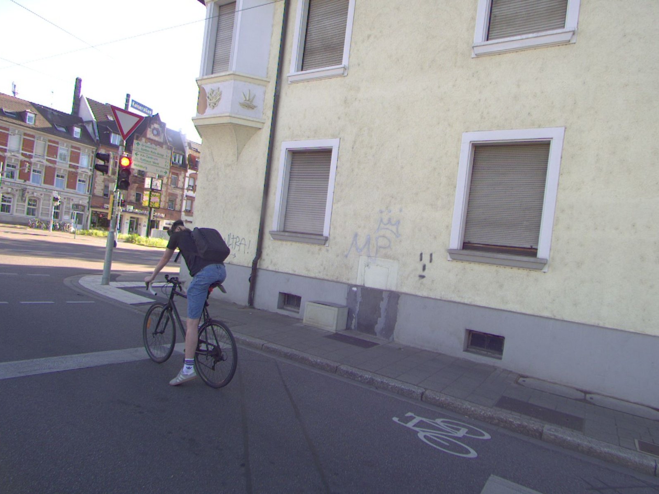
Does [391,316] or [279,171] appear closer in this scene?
[391,316]

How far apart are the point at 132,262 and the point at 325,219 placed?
538 inches

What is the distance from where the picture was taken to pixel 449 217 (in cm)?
679

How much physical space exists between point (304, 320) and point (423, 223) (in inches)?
113

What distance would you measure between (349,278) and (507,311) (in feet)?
9.63

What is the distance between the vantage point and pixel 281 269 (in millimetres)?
8813

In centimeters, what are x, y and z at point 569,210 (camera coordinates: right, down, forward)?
(352, -52, 576)

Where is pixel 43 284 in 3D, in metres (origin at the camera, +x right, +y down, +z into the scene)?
(-6.54, 0.83, 9.68)

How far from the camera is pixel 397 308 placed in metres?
7.15

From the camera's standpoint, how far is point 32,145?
51.0 metres

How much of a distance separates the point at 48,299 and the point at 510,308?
8.30 meters

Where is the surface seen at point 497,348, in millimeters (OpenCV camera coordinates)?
(3676, 2133, 8608)

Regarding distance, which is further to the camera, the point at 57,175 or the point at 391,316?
the point at 57,175

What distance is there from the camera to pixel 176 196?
220 feet

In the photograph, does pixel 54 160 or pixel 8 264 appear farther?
pixel 54 160

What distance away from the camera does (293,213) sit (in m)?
8.95

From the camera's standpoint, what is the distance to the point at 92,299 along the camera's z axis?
8614 millimetres

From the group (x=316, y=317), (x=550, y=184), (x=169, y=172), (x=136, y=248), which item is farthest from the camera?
(x=136, y=248)

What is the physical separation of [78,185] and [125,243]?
3076 centimetres

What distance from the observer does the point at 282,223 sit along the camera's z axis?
9.00 meters

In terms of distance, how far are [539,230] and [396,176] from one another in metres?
2.58

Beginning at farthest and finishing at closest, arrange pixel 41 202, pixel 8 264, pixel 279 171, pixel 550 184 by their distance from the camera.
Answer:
1. pixel 41 202
2. pixel 8 264
3. pixel 279 171
4. pixel 550 184

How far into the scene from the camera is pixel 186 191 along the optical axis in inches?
2694
